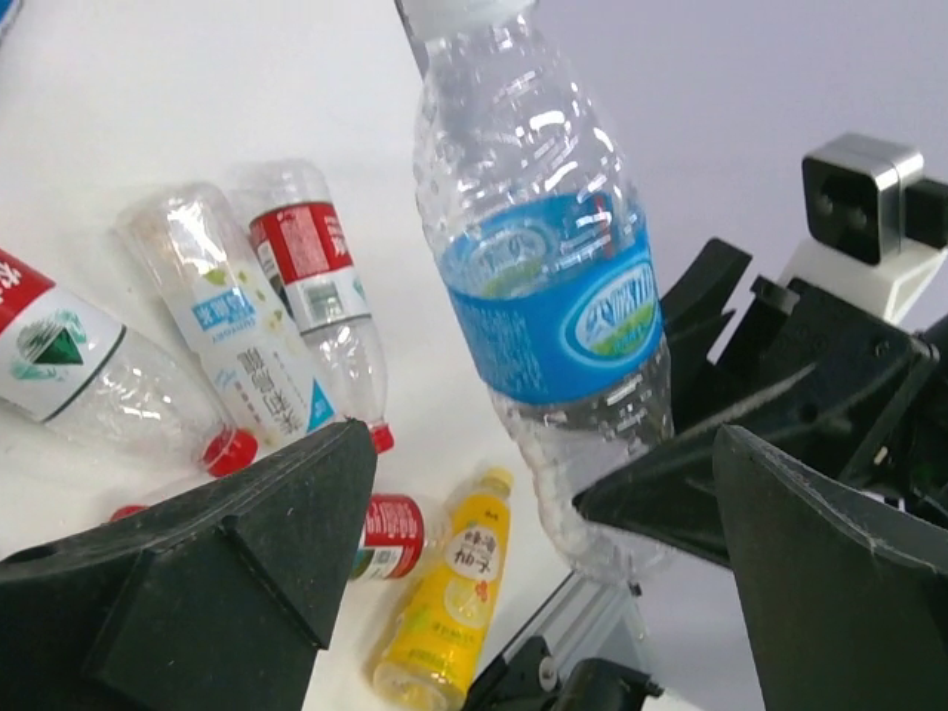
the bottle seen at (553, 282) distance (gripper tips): 2.0 in.
